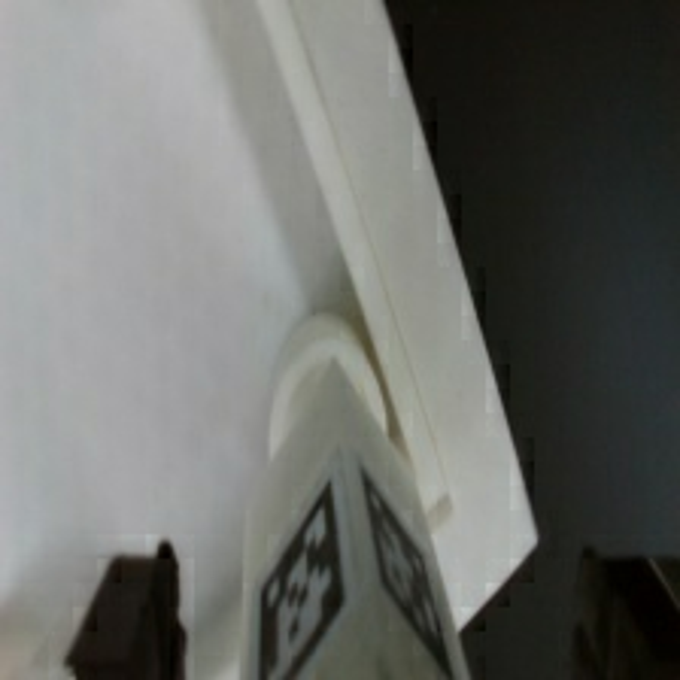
Question: Could you check which is nearer to the camera, the spot at pixel (590, 62) or the spot at pixel (299, 384)?
Answer: spot at pixel (299, 384)

Question: Determine the distance from the spot at pixel (444, 508) to the spot at pixel (204, 71). Give it in cm. Roughly is fine. Leave out the unit.
Answer: 10

Question: Tell me the distance from the viewpoint to the spot at pixel (620, 31). Give it in cm. Roughly is fine. Leave out the unit.
Answer: 16

Question: what depth is the spot at pixel (204, 71) at
Give it in cm. Roughly is fine. Leave out the unit.
Answer: 14

Question: Depth estimate for the spot at pixel (223, 83), please. Give it in cm. Roughly is fine. Leave out the unit.
Answer: 14

Question: Straight-line distance, the spot at pixel (490, 68) to the spot at pixel (223, 83) (cm)? Roughly is fine. Leave out the unit.
Answer: 8

Question: How far is the spot at pixel (444, 508) from me, looking through this camera (cm)? Roughly is fine. Leave out the unit.
Answer: 14

